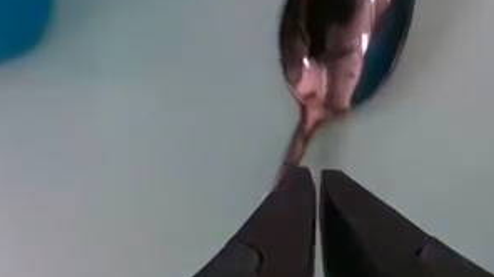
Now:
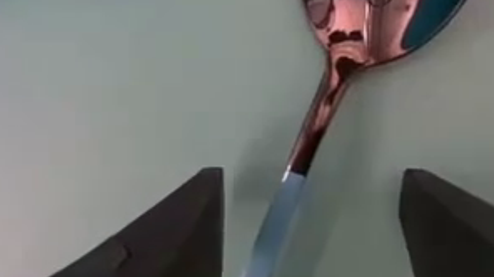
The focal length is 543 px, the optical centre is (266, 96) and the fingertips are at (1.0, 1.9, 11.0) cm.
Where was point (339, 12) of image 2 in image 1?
[305, 79]
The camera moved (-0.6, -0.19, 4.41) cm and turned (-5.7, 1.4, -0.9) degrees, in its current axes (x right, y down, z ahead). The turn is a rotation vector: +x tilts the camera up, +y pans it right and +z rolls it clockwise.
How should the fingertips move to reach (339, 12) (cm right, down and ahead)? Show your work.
In image 1: (305, 79)
Lens distortion: small
With the camera's turn undone = (305, 79) rotated by (5.7, -1.4, 0.9) degrees = (293, 25)
Disparity in x = 293 − 339 = -46 px
Pixels from centre = 293 − 266 = 27 px
Depth = (focal length × move right − pixels from centre × move ahead) ÷ disparity = (543 × (-0.6) − 27 × 4.41) ÷ (-46) = (-325.8 − 119.07) ÷ (-46) = -444.87 ÷ (-46) = 9.7 cm
Right of the camera = (x − centre x) × depth ÷ focal length = (339 − 266) × 9.7 ÷ 543 = 1.3 cm
Down from the camera = (y − centre y) × depth ÷ focal length = (12 − 96) × 9.7 ÷ 543 = -1.5 cm
From the fingertips = (right, down, depth) − fingertips = (1.3, -1.5, 9.7) − (1.0, 1.9, 11.0) = (0.3, -3.4, -1.3) cm
Would the fingertips close on that exact spot? no
